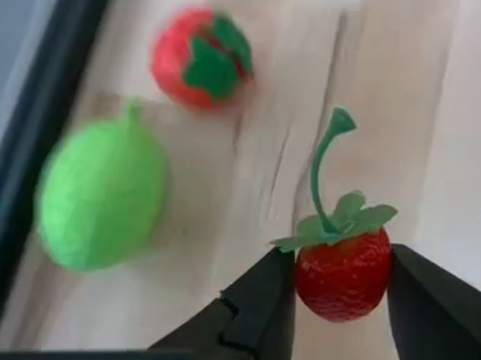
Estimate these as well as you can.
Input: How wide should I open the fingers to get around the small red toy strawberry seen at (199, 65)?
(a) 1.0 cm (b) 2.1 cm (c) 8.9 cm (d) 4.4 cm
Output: d
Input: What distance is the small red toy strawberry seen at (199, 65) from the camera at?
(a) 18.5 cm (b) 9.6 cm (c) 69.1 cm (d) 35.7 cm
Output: a
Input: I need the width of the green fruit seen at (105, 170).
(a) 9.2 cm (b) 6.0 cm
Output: b
